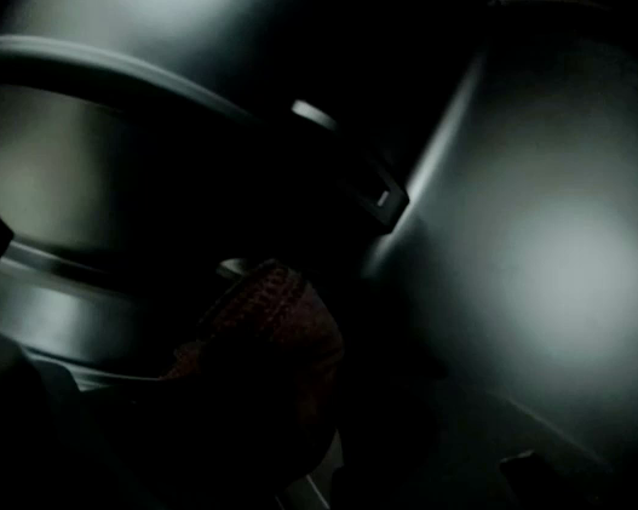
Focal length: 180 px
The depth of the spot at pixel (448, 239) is 83 millimeters.
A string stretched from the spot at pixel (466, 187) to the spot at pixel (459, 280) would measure 51 millimeters.
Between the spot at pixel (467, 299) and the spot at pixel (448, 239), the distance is 31 millimeters.
